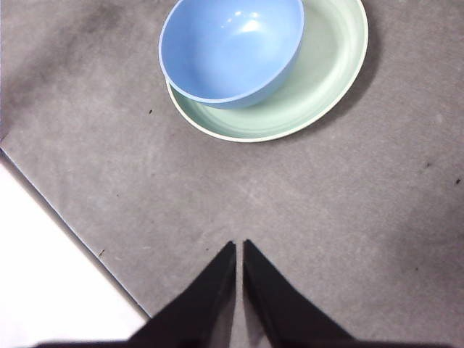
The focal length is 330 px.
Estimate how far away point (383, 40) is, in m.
0.313
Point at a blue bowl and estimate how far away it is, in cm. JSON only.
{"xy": [229, 51], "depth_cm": 35.1}
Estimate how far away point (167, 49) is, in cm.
31.8
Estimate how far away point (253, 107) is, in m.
0.332
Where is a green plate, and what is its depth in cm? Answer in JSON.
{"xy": [334, 45], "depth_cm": 32.2}
